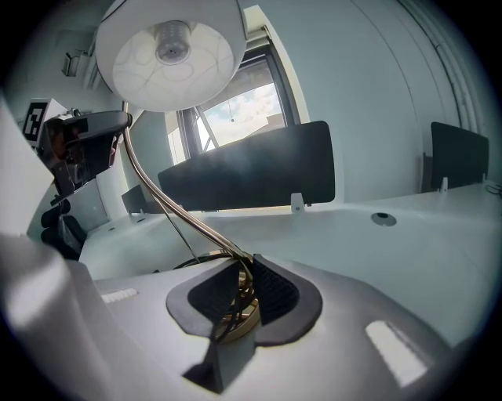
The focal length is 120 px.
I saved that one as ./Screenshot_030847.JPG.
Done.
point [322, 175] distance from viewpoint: 301 mm
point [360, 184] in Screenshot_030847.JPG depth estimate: 332 mm
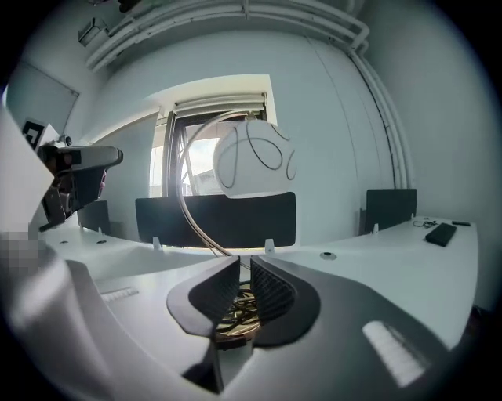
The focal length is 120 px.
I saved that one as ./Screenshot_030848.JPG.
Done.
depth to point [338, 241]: 506 mm
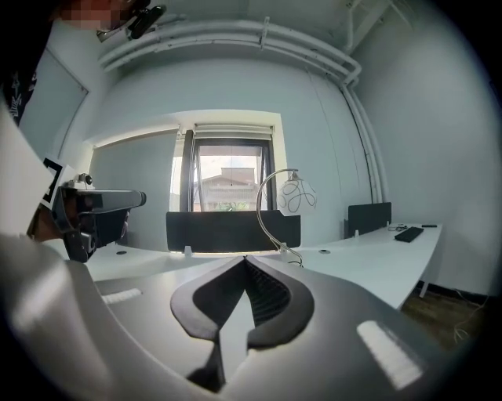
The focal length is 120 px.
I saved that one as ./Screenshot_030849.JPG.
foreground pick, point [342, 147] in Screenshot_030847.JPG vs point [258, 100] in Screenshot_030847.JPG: point [342, 147] in Screenshot_030847.JPG
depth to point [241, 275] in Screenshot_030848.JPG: 334 mm
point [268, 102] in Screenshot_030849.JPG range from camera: 823 mm
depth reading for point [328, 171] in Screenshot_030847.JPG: 292 mm
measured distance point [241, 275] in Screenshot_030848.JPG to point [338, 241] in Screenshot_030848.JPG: 509 mm
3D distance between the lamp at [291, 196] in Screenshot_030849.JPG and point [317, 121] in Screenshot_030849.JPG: 1025 mm
